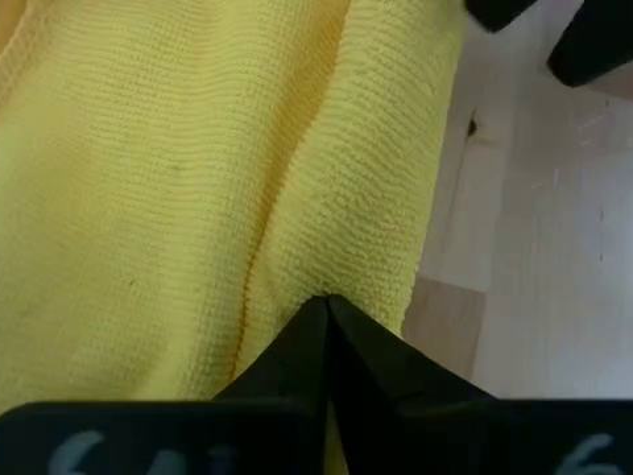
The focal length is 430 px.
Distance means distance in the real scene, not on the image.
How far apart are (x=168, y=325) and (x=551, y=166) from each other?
119 mm

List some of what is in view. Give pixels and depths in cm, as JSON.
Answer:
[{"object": "towel", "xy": [147, 185], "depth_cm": 11.9}, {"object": "closed point", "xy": [325, 317], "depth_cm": 9.1}]

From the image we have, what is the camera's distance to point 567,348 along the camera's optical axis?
0.408 ft

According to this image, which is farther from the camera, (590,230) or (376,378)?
(590,230)

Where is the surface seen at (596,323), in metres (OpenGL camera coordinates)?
(0.079, -0.025, -0.127)

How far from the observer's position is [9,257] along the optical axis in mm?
108

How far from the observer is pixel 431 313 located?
12.1 centimetres

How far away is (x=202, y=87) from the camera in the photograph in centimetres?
12.4

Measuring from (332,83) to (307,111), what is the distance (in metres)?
0.012

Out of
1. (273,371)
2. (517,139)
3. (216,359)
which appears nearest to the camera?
(273,371)

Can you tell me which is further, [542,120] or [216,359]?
[542,120]

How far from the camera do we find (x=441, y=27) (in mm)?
112

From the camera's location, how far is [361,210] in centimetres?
10.4

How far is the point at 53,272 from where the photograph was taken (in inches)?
4.35

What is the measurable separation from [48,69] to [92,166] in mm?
35

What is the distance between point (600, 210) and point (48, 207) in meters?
0.160

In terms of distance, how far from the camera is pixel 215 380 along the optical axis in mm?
106

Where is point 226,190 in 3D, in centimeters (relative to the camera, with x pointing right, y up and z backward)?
(-2.4, 1.2, -11.1)
